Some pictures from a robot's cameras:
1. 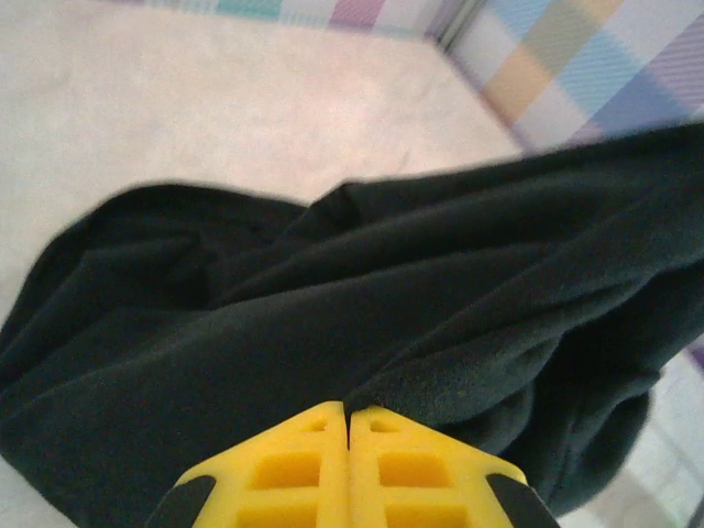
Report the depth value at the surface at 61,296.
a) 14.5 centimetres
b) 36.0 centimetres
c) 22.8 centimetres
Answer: c
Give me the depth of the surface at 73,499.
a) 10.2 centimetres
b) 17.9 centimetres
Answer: b
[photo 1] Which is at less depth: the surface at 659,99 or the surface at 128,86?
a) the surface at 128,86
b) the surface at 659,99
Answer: a
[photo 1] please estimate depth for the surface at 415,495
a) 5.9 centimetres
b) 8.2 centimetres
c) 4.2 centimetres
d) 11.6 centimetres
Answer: a
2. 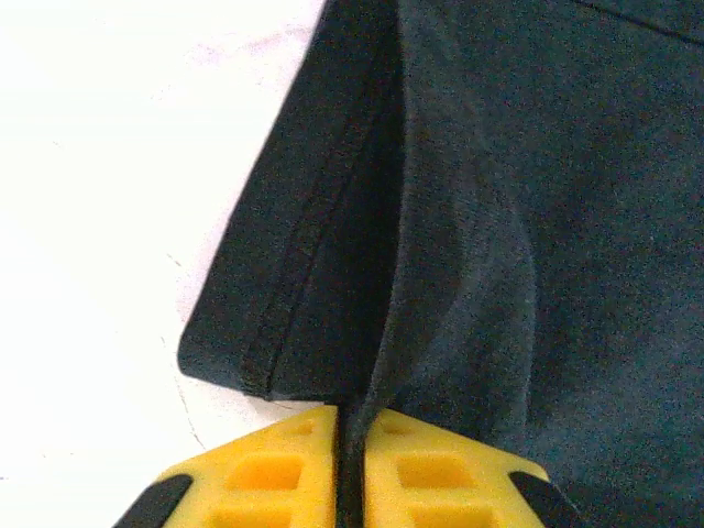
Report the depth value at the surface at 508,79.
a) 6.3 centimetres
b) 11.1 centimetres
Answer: b
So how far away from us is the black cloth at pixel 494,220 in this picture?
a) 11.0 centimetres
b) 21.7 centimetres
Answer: a
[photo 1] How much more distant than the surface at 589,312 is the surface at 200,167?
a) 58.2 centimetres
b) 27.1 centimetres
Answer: b
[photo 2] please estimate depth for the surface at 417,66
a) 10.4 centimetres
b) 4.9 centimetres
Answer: a
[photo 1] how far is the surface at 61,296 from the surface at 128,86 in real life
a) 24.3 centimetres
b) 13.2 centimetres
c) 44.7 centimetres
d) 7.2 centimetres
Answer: a
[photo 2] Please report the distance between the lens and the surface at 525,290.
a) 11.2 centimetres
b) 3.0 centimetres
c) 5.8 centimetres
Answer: a
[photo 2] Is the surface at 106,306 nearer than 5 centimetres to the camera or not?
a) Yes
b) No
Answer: b
